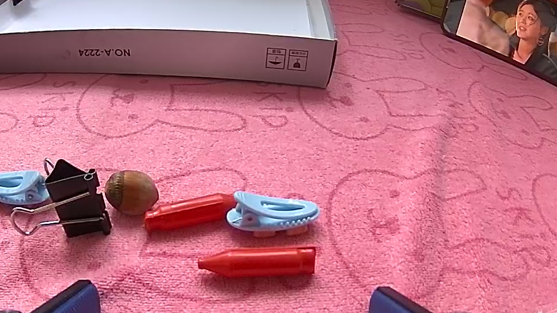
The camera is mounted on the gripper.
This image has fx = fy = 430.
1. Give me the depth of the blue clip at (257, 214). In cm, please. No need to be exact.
It's roughly 18 cm from the lens.
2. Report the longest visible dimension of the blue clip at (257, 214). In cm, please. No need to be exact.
Roughly 4 cm at its longest.
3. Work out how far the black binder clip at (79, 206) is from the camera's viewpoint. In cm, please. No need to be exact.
It's roughly 17 cm from the lens.
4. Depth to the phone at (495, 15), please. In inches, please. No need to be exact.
Close to 13 in.
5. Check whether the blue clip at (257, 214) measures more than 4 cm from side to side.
No
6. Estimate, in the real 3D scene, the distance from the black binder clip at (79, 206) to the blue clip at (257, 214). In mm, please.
Roughly 75 mm.
